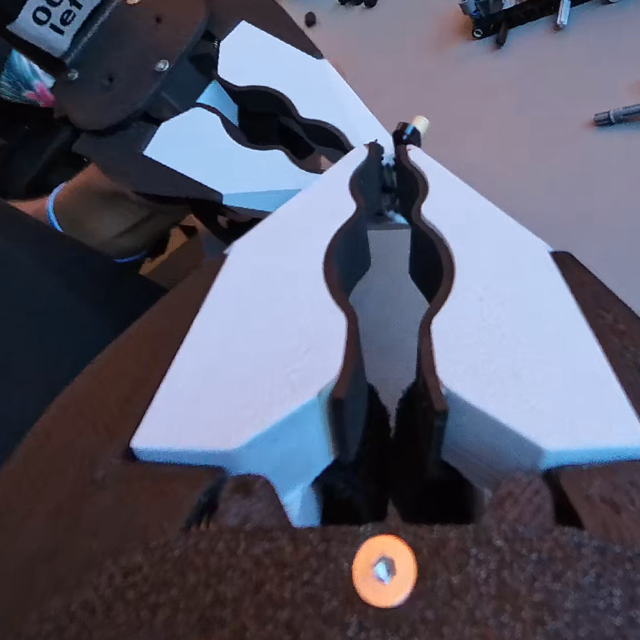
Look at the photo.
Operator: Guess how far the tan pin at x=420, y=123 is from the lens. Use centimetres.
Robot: 14.8 cm
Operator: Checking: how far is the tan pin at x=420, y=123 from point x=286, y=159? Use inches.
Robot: 1.9 in
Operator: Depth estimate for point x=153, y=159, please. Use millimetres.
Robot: 191 mm
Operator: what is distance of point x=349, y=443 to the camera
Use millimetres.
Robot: 83 mm
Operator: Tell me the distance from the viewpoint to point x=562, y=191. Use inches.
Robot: 7.2 in
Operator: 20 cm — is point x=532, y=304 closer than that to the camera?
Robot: yes
